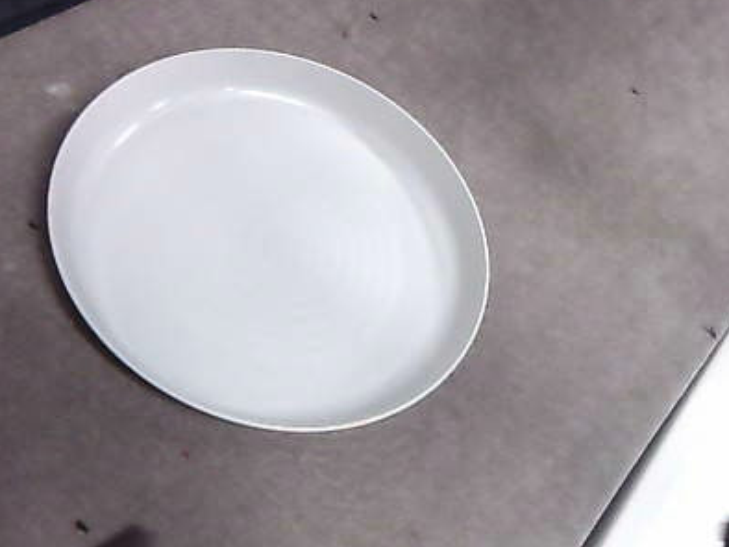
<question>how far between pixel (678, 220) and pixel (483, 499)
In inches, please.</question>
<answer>roughly 8.6 inches</answer>
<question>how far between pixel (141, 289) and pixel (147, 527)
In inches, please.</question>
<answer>roughly 3.7 inches</answer>
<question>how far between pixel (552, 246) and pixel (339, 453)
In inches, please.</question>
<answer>roughly 6.6 inches</answer>
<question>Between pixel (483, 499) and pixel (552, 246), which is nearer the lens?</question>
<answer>pixel (483, 499)</answer>
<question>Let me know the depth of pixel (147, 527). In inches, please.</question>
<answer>roughly 12.0 inches</answer>
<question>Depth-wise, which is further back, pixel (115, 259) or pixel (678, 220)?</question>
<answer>pixel (678, 220)</answer>
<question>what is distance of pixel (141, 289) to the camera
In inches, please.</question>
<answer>roughly 13.6 inches</answer>
